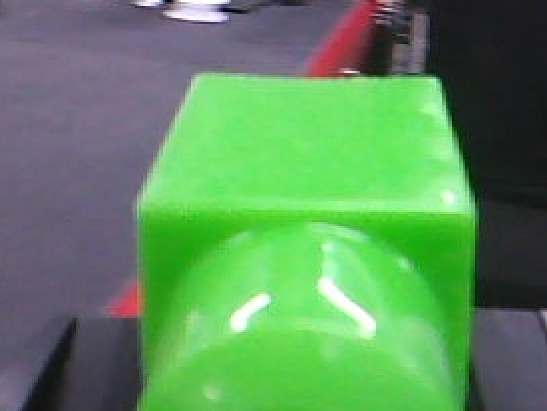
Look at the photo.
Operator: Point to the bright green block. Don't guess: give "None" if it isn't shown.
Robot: column 308, row 262
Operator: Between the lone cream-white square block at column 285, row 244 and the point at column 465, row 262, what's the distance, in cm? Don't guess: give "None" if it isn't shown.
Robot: None
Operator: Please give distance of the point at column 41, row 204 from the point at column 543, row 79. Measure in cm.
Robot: 134.4
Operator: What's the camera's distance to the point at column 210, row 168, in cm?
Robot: 10.2
